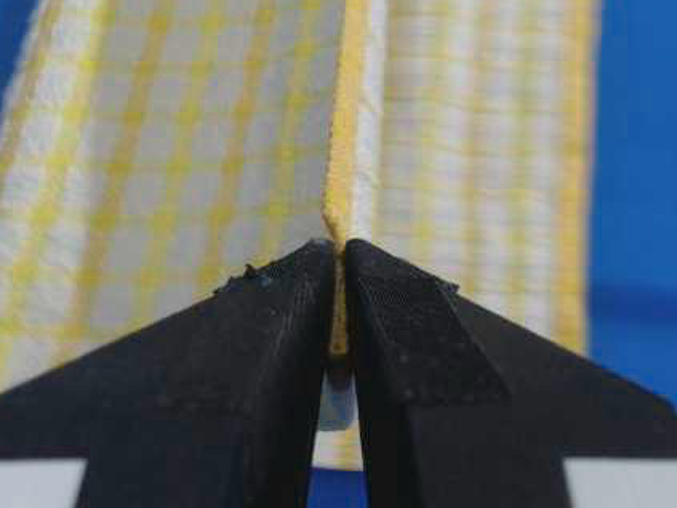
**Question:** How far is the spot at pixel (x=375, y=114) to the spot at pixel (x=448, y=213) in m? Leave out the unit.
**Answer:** 0.032

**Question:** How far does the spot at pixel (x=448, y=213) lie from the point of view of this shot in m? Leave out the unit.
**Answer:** 0.259

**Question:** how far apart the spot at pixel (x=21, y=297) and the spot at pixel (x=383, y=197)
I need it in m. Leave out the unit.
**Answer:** 0.091

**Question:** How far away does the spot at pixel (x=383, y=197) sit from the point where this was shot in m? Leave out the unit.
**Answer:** 0.258

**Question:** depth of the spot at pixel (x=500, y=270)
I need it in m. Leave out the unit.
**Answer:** 0.256

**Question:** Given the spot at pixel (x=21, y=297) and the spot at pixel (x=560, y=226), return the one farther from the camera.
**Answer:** spot at pixel (x=560, y=226)

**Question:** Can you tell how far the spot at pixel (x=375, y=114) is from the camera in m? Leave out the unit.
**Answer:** 0.263

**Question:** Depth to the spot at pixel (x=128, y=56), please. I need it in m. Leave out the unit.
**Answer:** 0.257

